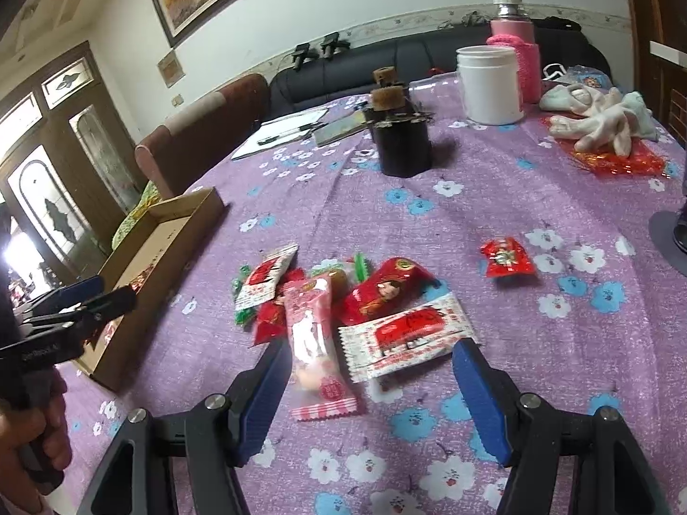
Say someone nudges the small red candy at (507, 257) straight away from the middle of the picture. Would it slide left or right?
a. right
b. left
a. right
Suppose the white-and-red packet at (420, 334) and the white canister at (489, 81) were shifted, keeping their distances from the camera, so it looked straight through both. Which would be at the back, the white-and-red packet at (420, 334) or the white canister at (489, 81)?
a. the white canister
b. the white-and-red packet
a. the white canister
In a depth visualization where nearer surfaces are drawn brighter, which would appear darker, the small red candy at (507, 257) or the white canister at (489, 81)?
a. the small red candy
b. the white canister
b. the white canister
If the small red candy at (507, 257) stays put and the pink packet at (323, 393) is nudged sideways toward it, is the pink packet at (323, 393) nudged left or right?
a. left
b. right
b. right
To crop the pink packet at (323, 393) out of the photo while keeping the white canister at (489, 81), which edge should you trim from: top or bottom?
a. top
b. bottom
b. bottom
